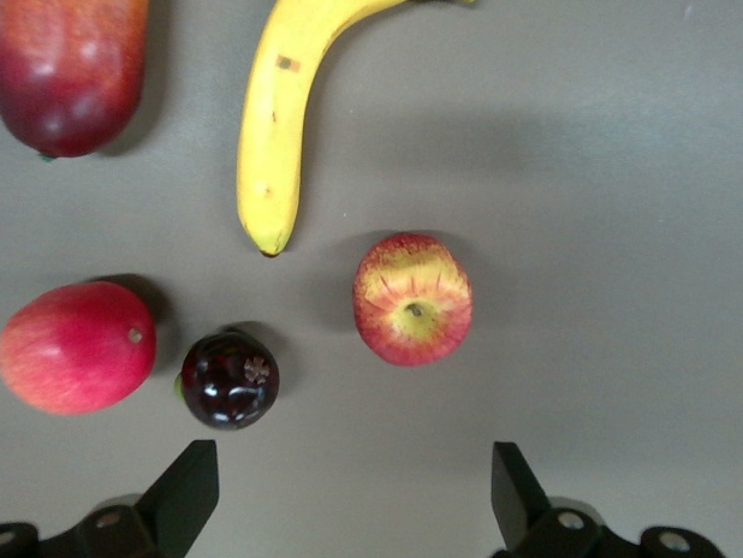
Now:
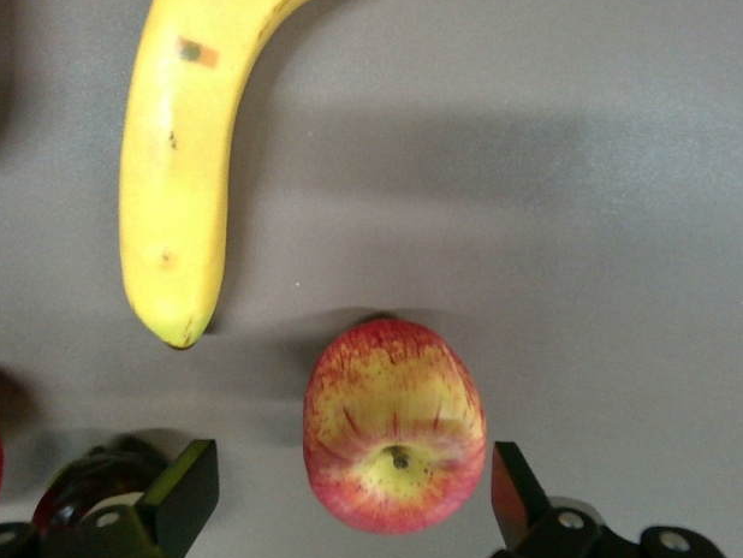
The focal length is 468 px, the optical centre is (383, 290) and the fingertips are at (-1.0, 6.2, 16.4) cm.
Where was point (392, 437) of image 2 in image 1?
[411, 293]
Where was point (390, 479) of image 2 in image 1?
[411, 326]
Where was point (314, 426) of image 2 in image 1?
[362, 292]
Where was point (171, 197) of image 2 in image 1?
[272, 152]
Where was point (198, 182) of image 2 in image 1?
[288, 142]
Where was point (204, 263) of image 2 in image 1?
[290, 195]
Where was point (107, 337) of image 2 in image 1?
[219, 256]
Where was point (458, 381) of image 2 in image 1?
[452, 263]
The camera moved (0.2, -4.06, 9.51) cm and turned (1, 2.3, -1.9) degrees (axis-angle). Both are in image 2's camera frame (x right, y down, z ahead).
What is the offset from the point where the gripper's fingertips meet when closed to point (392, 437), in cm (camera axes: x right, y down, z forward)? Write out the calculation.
Match in image 1: (411, 293)
Lens distortion: small
With the camera's turn undone = (411, 293) rotated by (-1, -2.3, 1.9) degrees = (392, 302)
Parallax in y = 302 - 437 = -135 px
Pixels from centre = 302 - 290 = 12 px
Depth = (focal length × move down - pixels from centre × move ahead) / parallax = (468 × (-4.06) - 12 × 9.51) / (-135) = (-1900.08 - 114.12) / (-135) = -2014.2 / (-135) = 14.9 cm
Right of the camera = (x - centre x) × depth / focal length = (392 - 383) × 14.9 / 468 = 0.3 cm
Down from the camera = (y - centre y) × depth / focal length = (437 - 290) × 14.9 / 468 = 4.7 cm
Offset = (right, down, depth) - fingertips = (0.3, 4.7, 14.9) - (-1.0, 6.2, 16.4) = (1.3, -1.5, -1.5) cm
Between the fingers? maybe
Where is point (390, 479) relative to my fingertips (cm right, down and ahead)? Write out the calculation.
Match in image 1: (411, 326)
Lens distortion: small
With the camera's turn undone = (411, 326) rotated by (-1, -2.3, 1.9) degrees = (391, 335)
Parallax in y = 335 - 479 = -144 px
Pixels from centre = 335 - 290 = 45 px
Depth = (focal length × move down - pixels from centre × move ahead) / parallax = (468 × (-4.06) - 45 × 9.51) / (-144) = (-1900.08 - 427.95) / (-144) = -2328.03 / (-144) = 16.2 cm
Right of the camera = (x - centre x) × depth / focal length = (390 - 383) × 16.2 / 468 = 0.2 cm
Down from the camera = (y - centre y) × depth / focal length = (479 - 290) × 16.2 / 468 = 6.5 cm
Offset = (right, down, depth) - fingertips = (0.2, 6.5, 16.2) - (-1.0, 6.2, 16.4) = (1.2, 0.3, -0.2) cm
Between the fingers? yes
